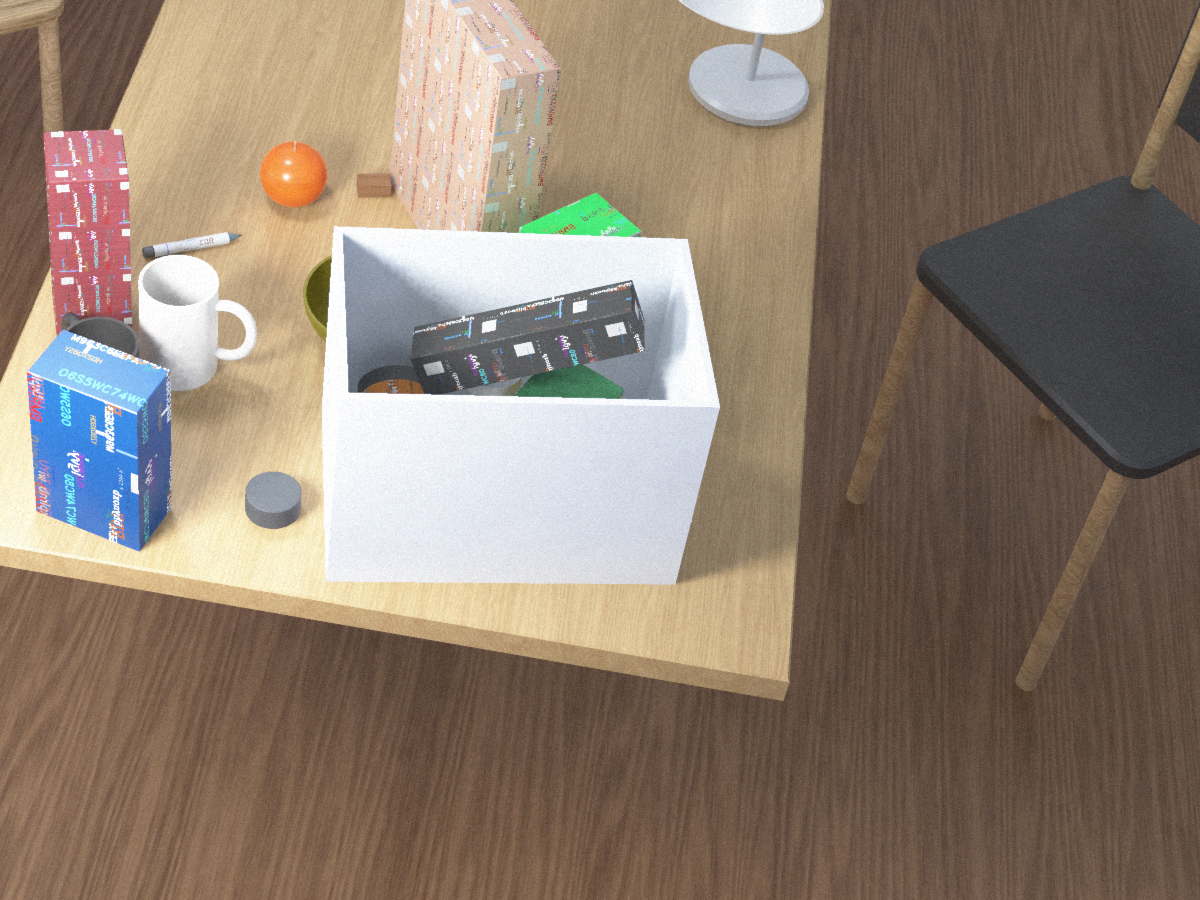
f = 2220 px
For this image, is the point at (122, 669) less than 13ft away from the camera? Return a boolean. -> True
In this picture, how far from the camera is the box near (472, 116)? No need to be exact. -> 7ft.
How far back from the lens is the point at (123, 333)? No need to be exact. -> 6ft.
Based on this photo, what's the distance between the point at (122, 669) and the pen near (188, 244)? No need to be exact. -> 3ft.
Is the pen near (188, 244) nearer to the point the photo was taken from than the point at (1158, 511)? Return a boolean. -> True
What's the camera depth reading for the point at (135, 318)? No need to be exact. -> 7ft.
